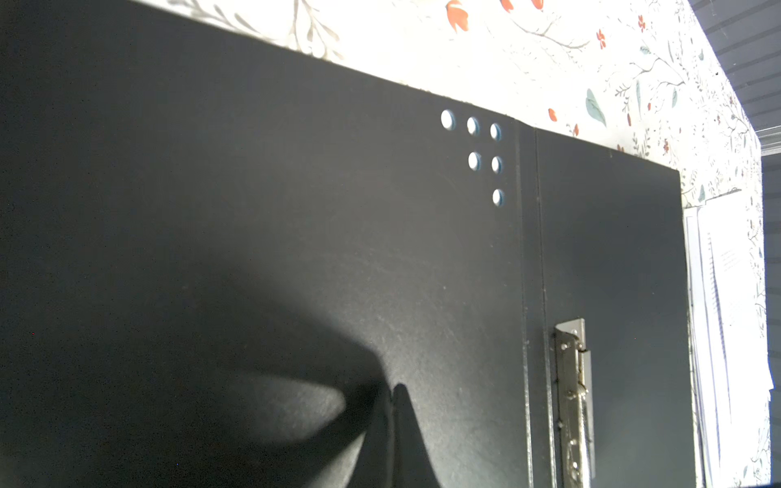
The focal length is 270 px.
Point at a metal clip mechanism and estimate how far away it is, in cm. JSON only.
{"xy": [574, 380], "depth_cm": 14.5}
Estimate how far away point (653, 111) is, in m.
0.249
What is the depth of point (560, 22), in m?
0.173
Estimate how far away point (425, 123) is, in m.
0.111
